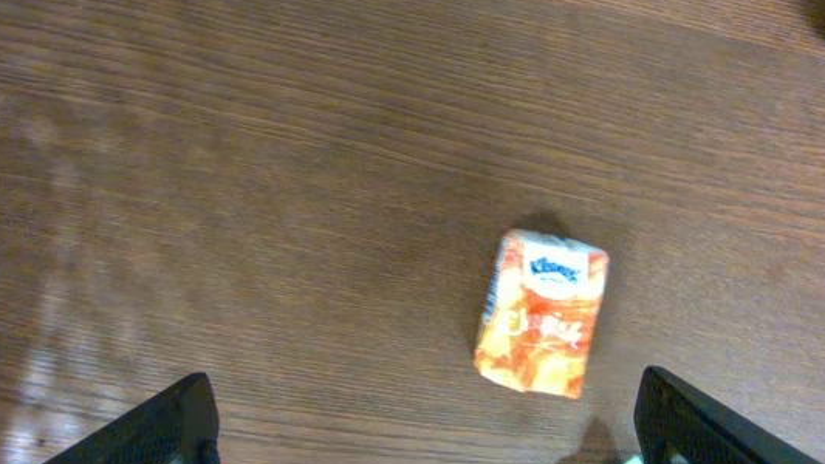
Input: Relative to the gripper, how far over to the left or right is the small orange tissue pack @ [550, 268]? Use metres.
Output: right by 0.060
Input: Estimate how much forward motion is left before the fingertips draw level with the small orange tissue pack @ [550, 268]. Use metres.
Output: 0.143
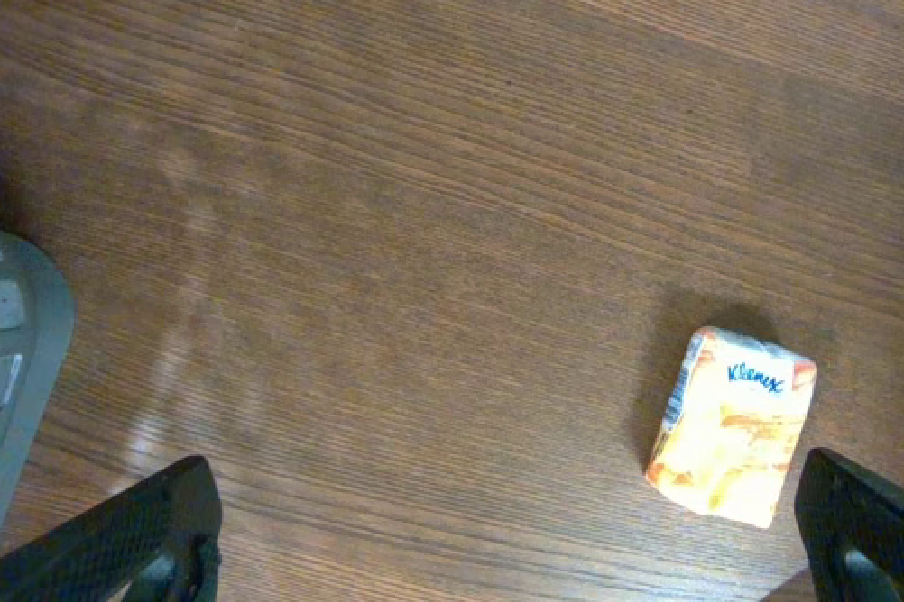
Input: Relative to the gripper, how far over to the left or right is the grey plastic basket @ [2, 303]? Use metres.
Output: left by 0.180
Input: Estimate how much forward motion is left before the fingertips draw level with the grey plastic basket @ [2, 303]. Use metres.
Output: 0.109
